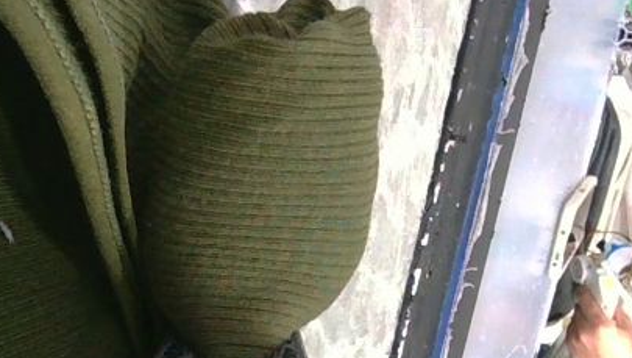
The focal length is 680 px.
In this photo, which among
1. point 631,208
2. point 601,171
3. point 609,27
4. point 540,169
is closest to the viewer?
point 540,169

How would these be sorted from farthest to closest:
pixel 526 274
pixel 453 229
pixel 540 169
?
pixel 526 274 > pixel 540 169 > pixel 453 229

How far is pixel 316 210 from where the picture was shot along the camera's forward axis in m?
0.116

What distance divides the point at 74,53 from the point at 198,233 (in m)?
0.034

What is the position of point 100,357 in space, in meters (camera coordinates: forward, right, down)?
(0.117, -0.039, 0.032)

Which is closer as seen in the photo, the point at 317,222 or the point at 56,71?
the point at 56,71

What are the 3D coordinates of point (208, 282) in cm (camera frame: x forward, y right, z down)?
(10.8, -1.8, 1.7)

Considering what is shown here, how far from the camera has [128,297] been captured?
0.113 meters

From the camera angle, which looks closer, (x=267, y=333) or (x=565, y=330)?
(x=267, y=333)

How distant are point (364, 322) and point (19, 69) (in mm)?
195

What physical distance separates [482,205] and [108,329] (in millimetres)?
276

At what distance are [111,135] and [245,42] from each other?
2.6 cm

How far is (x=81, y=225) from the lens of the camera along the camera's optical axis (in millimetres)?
109

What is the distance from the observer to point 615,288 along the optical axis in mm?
1108

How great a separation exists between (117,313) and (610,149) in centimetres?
103.5

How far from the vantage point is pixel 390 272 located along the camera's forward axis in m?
0.277

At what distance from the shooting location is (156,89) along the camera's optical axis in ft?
0.365

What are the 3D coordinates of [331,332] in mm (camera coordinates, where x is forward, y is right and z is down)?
(235, 5, 54)

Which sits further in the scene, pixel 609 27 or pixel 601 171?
pixel 601 171

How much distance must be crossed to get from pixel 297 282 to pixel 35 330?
1.72 inches

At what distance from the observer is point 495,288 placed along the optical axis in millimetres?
460

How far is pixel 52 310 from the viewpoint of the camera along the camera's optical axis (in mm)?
105

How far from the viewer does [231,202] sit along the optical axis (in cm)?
10.7
